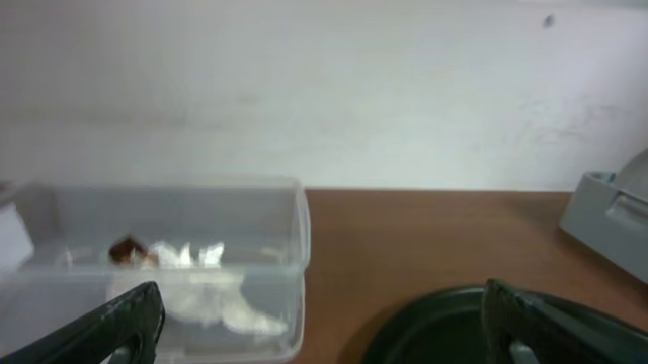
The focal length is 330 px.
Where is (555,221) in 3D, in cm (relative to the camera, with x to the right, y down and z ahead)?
(41.9, 7.1, 59.1)

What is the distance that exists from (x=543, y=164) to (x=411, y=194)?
30.4 centimetres

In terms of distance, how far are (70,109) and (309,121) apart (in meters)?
0.399

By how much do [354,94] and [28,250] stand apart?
0.501 m

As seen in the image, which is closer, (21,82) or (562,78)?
(21,82)

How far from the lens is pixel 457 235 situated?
1.729ft

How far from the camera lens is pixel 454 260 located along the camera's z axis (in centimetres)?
46.3

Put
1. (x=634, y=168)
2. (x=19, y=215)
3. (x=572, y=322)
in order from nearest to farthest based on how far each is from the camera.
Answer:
(x=572, y=322) < (x=19, y=215) < (x=634, y=168)

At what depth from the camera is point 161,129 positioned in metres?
0.572

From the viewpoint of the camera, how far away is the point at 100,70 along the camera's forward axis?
523 mm

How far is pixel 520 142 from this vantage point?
668 mm

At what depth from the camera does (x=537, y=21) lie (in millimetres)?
576

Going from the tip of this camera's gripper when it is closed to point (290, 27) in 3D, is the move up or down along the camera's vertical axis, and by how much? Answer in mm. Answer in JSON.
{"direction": "up", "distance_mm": 287}

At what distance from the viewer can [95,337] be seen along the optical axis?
0.068 m

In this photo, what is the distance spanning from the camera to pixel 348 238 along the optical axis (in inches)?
19.50

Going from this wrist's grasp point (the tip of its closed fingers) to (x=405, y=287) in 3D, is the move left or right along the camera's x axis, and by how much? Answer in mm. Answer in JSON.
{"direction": "right", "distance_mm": 100}

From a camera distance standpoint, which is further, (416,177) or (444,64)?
(416,177)

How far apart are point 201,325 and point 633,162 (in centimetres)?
65.0

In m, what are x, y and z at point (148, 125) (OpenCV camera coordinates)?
(-0.306, -0.099, 0.567)

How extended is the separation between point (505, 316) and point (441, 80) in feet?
1.921

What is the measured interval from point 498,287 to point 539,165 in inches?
29.01

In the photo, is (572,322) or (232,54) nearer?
(572,322)

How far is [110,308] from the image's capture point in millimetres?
75

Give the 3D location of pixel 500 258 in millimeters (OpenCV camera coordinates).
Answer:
(256, 110, 476)

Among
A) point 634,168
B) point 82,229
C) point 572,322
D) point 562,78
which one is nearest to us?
point 572,322

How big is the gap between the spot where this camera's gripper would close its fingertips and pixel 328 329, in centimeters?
26.9

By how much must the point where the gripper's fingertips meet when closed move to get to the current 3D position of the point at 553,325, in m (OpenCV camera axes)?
(0.048, -0.004, -0.028)
